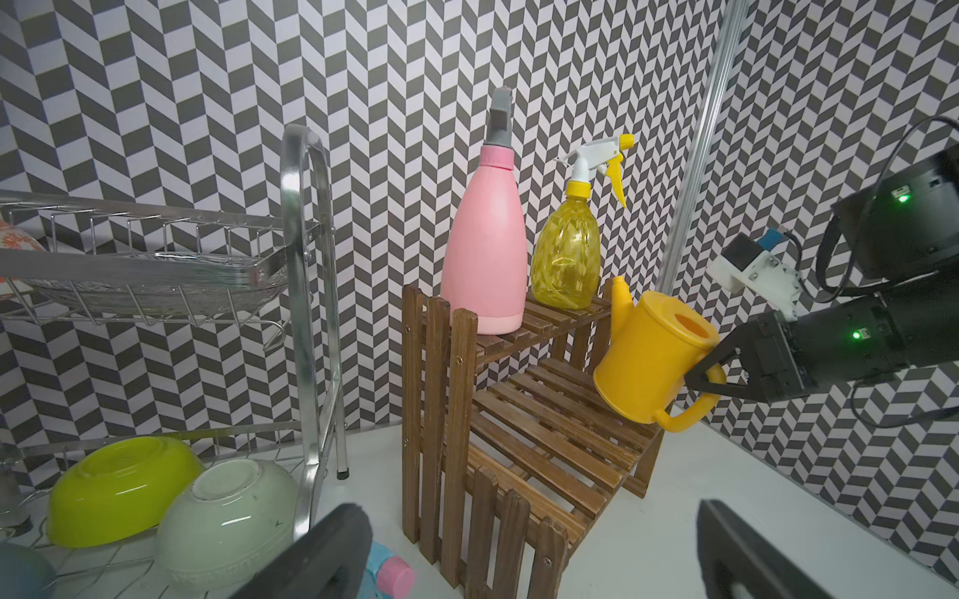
(1) which is further from the gripper's fingertips, the pink spray bottle @ (484, 265) or the yellow trigger sprayer @ (564, 275)? give the object's name.
Solution: the yellow trigger sprayer
(2) Looking at the picture, are the fingertips to the right or to the left of the yellow watering can @ (664, 338)?
Solution: left
(3) Does pushing the gripper 6.6 inches ahead make its fingertips undershoot the yellow watering can @ (664, 338)? Answer yes or no.
Solution: yes
